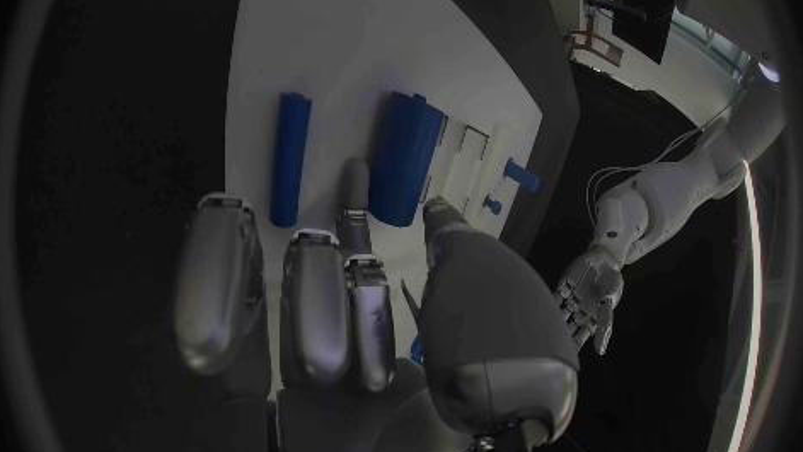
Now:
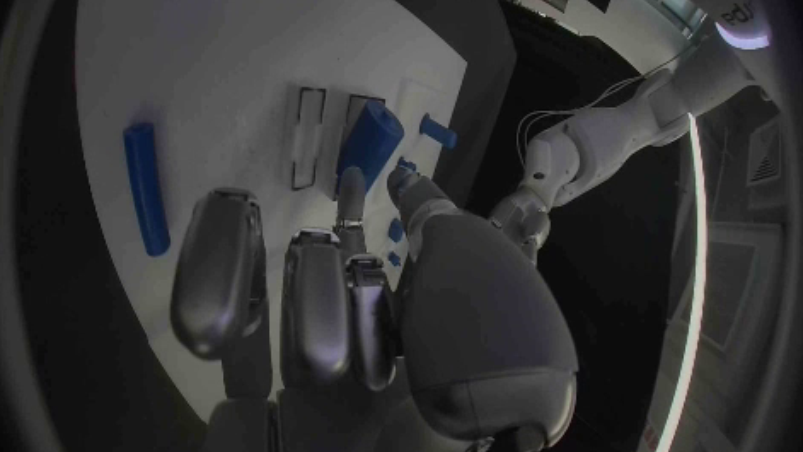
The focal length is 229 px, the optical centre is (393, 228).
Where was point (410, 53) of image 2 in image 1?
[502, 96]
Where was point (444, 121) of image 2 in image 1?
[522, 165]
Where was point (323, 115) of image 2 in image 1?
[439, 134]
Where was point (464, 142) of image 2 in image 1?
[534, 192]
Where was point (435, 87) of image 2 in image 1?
[518, 133]
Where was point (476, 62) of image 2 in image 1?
[549, 114]
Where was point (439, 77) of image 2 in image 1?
[521, 123]
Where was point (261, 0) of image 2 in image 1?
[401, 17]
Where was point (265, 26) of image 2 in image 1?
[402, 40]
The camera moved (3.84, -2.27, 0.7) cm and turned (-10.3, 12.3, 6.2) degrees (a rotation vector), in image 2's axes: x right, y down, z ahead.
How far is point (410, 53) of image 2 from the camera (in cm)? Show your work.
Same point in image 1: (502, 96)
Lens distortion: too large to triangulate
Estimated depth ≈ 19.6 cm
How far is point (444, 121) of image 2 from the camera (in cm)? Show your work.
Same point in image 1: (522, 165)
Lens distortion: too large to triangulate
Estimated depth ≈ 31.6 cm
